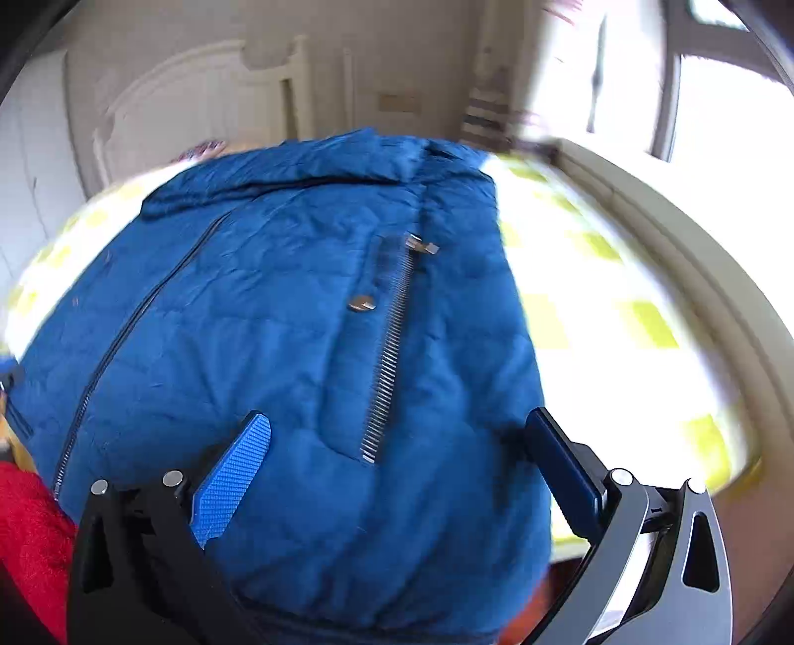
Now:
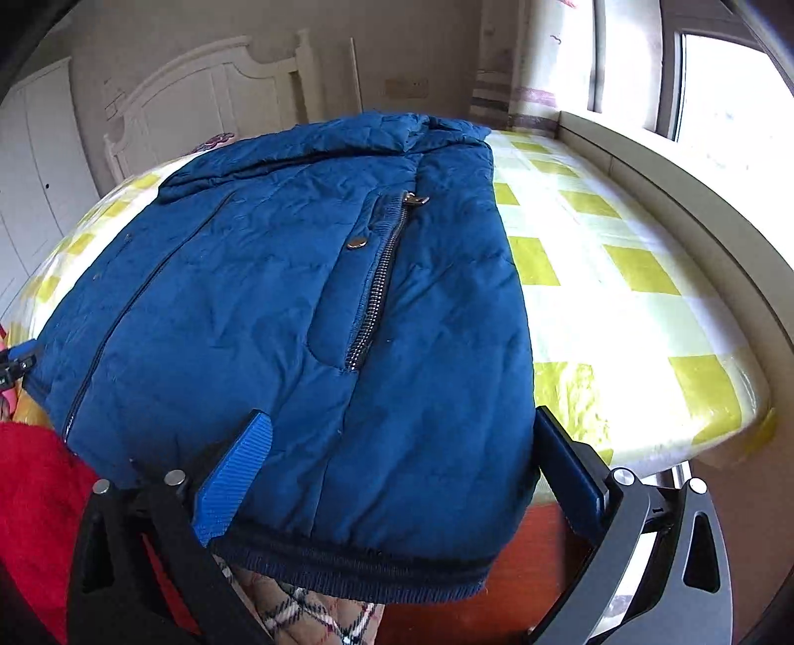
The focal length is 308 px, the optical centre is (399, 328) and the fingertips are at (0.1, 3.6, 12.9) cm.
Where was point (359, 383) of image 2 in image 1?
[378, 479]
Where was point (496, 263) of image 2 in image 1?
[514, 342]
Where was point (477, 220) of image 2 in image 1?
[490, 281]
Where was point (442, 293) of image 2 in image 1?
[460, 377]
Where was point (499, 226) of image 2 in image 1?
[514, 292]
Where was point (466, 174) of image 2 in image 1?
[473, 216]
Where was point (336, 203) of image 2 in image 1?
[335, 245]
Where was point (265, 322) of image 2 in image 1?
[267, 400]
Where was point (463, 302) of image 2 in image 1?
[483, 393]
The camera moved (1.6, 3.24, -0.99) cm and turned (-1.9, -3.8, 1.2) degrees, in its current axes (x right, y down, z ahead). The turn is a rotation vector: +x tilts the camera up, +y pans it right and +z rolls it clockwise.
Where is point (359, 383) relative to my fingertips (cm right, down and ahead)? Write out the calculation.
Same point in image 1: (378, 479)
Lens distortion: too large to triangulate
Depth: about 11.9 cm
Right of the camera = (x - centre x) * depth / focal length = (359 - 399) * 11.9 / 308 = -1.5 cm
Down from the camera = (y - centre y) * depth / focal length = (383 - 328) * 11.9 / 308 = 2.1 cm
Offset = (right, down, depth) - fingertips = (-1.5, 2.1, 11.9) - (0.1, 3.6, 12.9) = (-1.6, -1.5, -1.0) cm
Between the fingers? maybe
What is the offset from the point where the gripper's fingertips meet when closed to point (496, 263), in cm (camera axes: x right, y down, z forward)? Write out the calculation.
Same point in image 1: (514, 342)
Lens distortion: small
Without the rotation = (514, 342) rotated by (1.9, 3.8, -1.2) degrees = (538, 329)
Disparity in y = 329 - 263 = 66 px
Pixels from centre = 329 - 328 = 1 px
Depth = (focal length * move down - pixels from centre * move ahead) / disparity = (308 * 3.24 - 1 * (-0.99)) / 66 = (997.92 - (-0.99)) / 66 = 998.91 / 66 = 15.1 cm
Right of the camera: about 5.0 cm
Down from the camera: about -3.4 cm
Offset = (right, down, depth) - fingertips = (5.0, -3.4, 15.1) - (0.1, 3.6, 12.9) = (4.9, -7.0, 2.2) cm
Between the fingers? no
